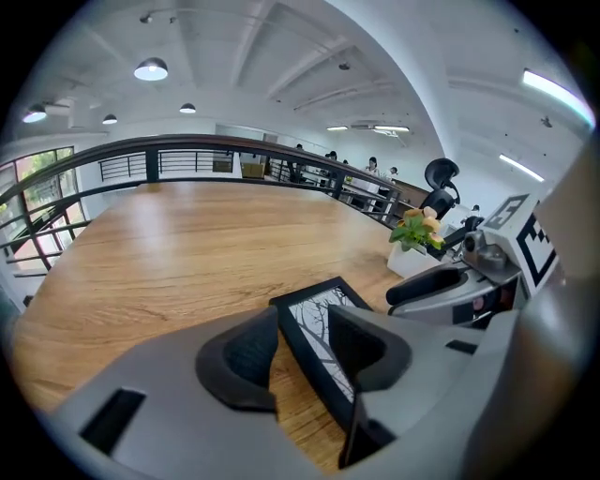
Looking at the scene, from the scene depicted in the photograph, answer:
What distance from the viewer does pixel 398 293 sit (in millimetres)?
141

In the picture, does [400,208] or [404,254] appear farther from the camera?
[400,208]

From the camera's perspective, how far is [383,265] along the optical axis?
0.284 meters

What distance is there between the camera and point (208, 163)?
429.7 centimetres

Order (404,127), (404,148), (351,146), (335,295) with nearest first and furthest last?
(335,295), (404,127), (404,148), (351,146)

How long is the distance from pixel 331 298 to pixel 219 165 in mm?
6067

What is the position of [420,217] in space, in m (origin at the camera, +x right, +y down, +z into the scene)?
(0.231, -0.039, 0.222)

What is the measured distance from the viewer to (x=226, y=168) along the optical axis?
470.4 centimetres

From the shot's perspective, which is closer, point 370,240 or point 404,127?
point 370,240

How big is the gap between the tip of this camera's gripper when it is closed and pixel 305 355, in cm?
5.3

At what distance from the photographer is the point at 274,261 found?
222mm

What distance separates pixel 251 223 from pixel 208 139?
2.003ft

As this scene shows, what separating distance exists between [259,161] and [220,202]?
6.138 metres

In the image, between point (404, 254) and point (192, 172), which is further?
point (192, 172)

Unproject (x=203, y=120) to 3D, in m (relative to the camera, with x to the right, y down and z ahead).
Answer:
(-3.334, -4.093, 3.469)

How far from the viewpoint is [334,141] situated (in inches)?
218.28

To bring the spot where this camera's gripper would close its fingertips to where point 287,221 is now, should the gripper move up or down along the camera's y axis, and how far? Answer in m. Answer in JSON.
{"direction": "up", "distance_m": 0.096}

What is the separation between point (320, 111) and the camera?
4.228 metres

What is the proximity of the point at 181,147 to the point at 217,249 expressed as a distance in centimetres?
70.9

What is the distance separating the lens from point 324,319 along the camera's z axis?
142mm

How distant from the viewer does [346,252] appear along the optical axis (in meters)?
0.298

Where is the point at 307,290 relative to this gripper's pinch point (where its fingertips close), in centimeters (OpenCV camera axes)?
(0.2, 1.2, 6.2)

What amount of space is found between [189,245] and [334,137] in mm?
7194

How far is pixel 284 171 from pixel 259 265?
509.8 centimetres

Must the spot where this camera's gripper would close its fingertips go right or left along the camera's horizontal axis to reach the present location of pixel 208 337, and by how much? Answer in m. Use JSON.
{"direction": "left", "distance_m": 0.050}

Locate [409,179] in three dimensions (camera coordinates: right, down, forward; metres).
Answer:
(3.643, -1.962, 3.833)

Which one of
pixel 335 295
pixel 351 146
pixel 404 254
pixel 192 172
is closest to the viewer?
pixel 335 295
